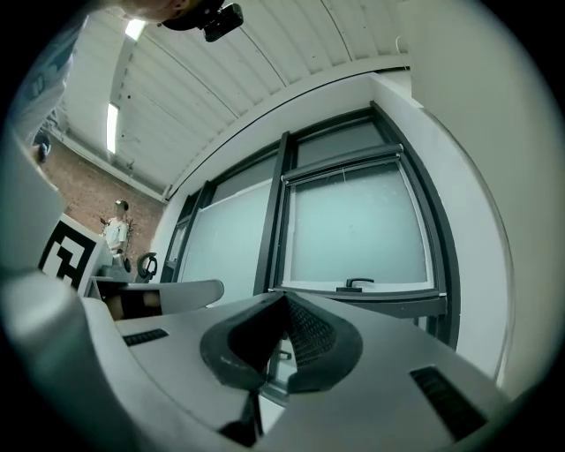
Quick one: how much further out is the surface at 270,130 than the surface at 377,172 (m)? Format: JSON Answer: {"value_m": 0.55}
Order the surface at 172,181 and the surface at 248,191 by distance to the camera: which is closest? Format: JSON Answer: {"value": "surface at 248,191"}
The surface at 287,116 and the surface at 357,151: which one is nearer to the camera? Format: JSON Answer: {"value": "surface at 357,151"}
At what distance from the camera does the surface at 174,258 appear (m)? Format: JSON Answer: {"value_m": 1.88}
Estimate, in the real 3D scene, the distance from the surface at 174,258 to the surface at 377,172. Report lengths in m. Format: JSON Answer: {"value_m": 2.90}
